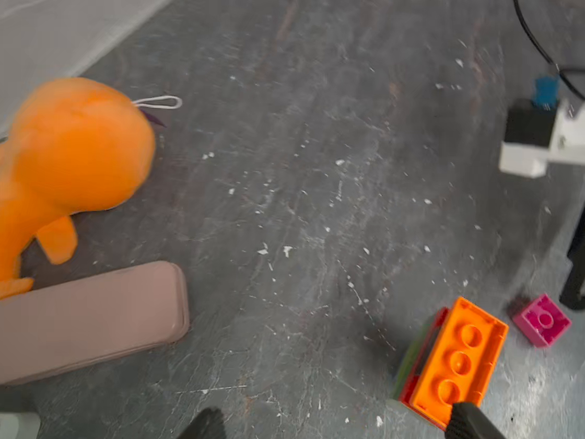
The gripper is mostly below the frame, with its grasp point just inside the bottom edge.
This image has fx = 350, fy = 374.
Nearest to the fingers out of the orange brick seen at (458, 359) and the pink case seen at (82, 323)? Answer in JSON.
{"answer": "orange brick"}

